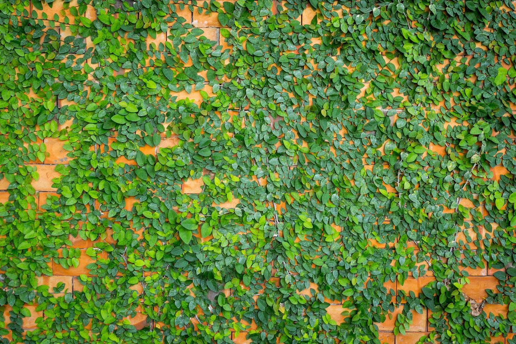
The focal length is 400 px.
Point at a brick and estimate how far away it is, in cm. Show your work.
Position in the image: (73, 270)
Endpoints: (53, 272), (96, 260)
Apparent size = sqrt((96 - 53)^2 + (272 - 260)^2) = 45 px
Actual size: about 11.5 cm
Depth = focal length * actual size / apparent size = 400 * 11.5 / 45 = 102.2 cm
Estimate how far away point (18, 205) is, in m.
1.008
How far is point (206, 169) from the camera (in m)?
1.010
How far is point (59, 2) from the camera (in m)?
1.006
